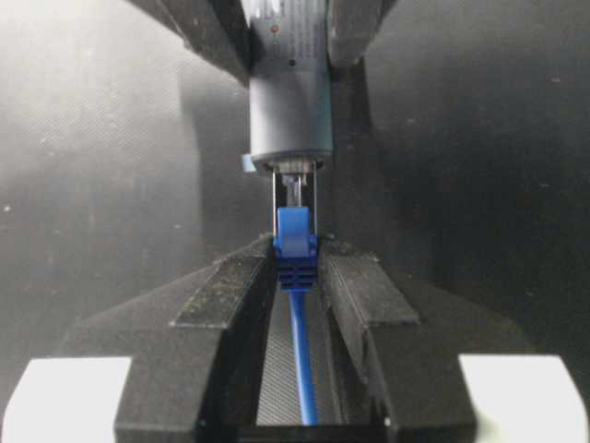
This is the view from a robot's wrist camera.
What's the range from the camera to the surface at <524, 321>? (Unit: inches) 7.6 in
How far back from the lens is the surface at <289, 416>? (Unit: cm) 19.9 cm
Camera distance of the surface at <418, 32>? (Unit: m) 0.204 m
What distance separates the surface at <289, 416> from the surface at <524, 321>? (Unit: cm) 8.2 cm
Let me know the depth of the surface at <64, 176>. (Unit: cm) 21.5 cm
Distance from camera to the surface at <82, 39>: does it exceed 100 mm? Yes
